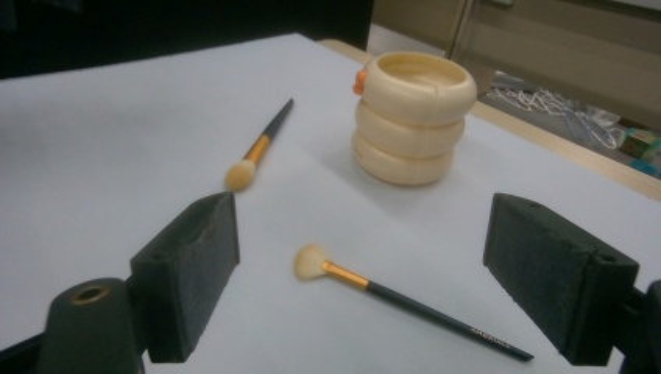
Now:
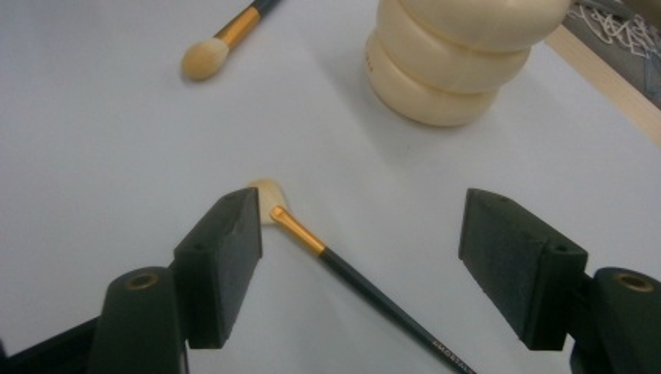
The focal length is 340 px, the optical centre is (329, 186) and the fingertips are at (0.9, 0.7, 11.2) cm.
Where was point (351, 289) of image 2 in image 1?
[397, 307]
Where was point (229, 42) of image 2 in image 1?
[255, 160]
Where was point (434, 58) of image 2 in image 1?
[403, 138]
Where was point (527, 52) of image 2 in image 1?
[463, 121]
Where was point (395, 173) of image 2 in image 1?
[400, 222]
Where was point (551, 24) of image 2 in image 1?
[471, 99]
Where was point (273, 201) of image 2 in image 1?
[320, 258]
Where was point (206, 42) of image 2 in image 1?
[239, 164]
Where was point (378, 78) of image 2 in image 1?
[367, 161]
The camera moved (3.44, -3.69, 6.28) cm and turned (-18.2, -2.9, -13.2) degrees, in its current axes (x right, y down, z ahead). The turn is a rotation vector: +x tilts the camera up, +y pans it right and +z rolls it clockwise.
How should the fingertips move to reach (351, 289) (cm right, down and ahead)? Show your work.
Match in image 1: (397, 307)
Lens distortion: small
Corrected for the turn = (397, 307) rotated by (18.2, 2.9, 13.2) degrees = (394, 209)
Shift in y = 209 - 289 = -80 px
Pixels from centre = 209 - 186 = 23 px
Depth = (focal length * move down - pixels from centre * move ahead) / shift = (340 * (-3.69) - 23 * 6.28) / (-80) = (-1254.6 - 144.44) / (-80) = -1399.04 / (-80) = 17.5 cm
Right of the camera = (x - centre x) * depth / focal length = (351 - 329) * 17.5 / 340 = 1.1 cm
Down from the camera = (y - centre y) * depth / focal length = (289 - 186) * 17.5 / 340 = 5.3 cm
From the fingertips = (right, down, depth) - fingertips = (1.1, 5.3, 17.5) - (0.9, 0.7, 11.2) = (0.2, 4.6, 6.3) cm
Between the fingers? no
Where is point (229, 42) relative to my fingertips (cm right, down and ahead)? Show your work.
Match in image 1: (255, 160)
Lens distortion: small
Corrected for the turn = (255, 160) rotated by (18.2, 2.9, 13.2) degrees = (289, 30)
Shift in x = 289 - 229 = 60 px
Pixels from centre = 289 - 329 = -40 px
Depth = (focal length * move right - pixels from centre * move ahead) / shift = (340 * 3.44 - (-40) * 6.28) / 60 = (1169.6 - (-251.2)) / 60 = 1420.8 / 60 = 23.7 cm
Right of the camera = (x - centre x) * depth / focal length = (229 - 329) * 23.7 / 340 = -7.0 cm
Down from the camera = (y - centre y) * depth / focal length = (42 - 186) * 23.7 / 340 = -10.0 cm
From the fingertips = (right, down, depth) - fingertips = (-7.0, -10.0, 23.7) - (0.9, 0.7, 11.2) = (-7.9, -10.7, 12.5) cm
Between the fingers? no
